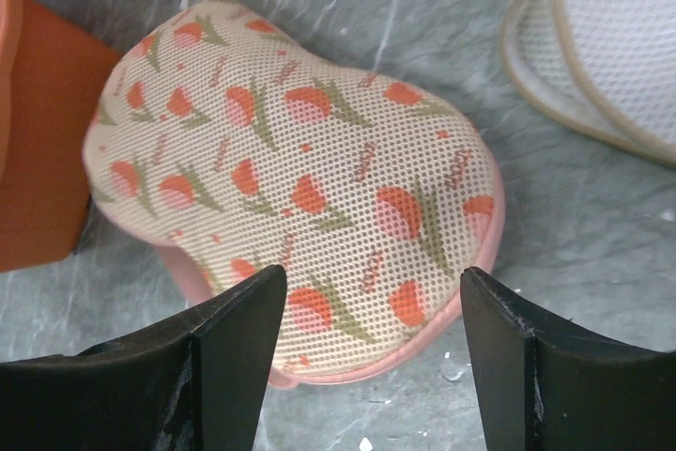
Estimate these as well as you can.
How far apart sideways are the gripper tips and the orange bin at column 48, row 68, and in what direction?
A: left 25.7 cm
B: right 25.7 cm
A: left 25.7 cm
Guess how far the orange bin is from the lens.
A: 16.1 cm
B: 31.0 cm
B: 31.0 cm
